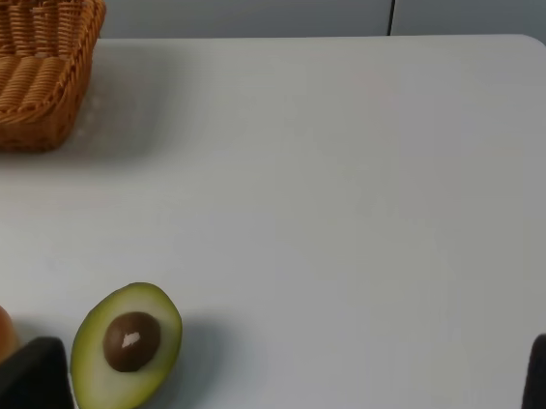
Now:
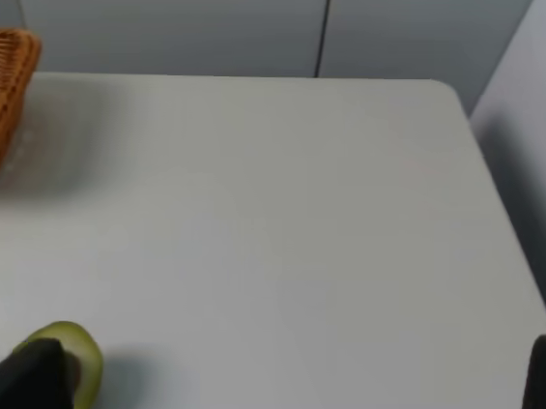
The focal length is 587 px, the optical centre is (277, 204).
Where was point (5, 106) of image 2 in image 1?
[73, 68]
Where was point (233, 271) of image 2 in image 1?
[311, 234]
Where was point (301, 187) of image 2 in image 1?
[380, 147]
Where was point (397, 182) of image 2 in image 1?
[486, 140]
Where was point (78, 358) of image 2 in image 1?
[157, 320]
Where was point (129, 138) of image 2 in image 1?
[197, 101]
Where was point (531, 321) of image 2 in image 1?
out of view
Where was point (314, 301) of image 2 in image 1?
[400, 265]
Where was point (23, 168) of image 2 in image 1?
[93, 133]
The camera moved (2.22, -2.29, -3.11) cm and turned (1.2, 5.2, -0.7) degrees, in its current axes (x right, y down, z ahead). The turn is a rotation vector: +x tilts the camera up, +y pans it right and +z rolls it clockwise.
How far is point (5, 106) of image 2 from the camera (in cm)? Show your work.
Same point in image 1: (73, 68)
Lens distortion: small
With the camera's turn undone = (73, 68) rotated by (-1.2, -5.2, 0.7) degrees = (14, 73)
Parallax in y = 73 - 106 = -33 px
Pixels from centre = 73 - 204 = -131 px
Depth = (focal length × move down - pixels from centre × move ahead) / parallax = (587 × (-2.29) - (-131) × (-3.11)) / (-33) = (-1344.23 - 407.41) / (-33) = -1751.64 / (-33) = 53.1 cm
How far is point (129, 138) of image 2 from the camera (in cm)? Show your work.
Same point in image 1: (197, 101)
Lens distortion: small
With the camera's turn undone = (197, 101) rotated by (-1.2, -5.2, 0.7) degrees = (144, 111)
Parallax in y = 111 - 138 = -27 px
Pixels from centre = 111 - 204 = -93 px
Depth = (focal length × move down - pixels from centre × move ahead) / parallax = (587 × (-2.29) - (-93) × (-3.11)) / (-27) = (-1344.23 - 289.23) / (-27) = -1633.46 / (-27) = 60.5 cm
